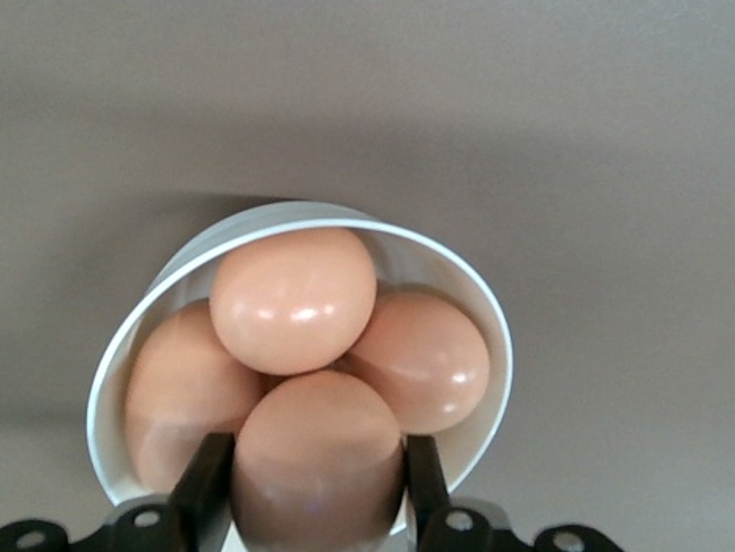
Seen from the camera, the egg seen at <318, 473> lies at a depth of 5.2 inches.
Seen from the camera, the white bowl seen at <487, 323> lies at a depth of 6.8 inches.
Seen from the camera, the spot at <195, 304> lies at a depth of 6.9 inches.
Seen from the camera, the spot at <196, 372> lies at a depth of 6.3 inches.
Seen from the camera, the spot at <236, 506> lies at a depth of 5.5 inches.
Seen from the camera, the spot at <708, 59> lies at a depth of 8.2 inches.
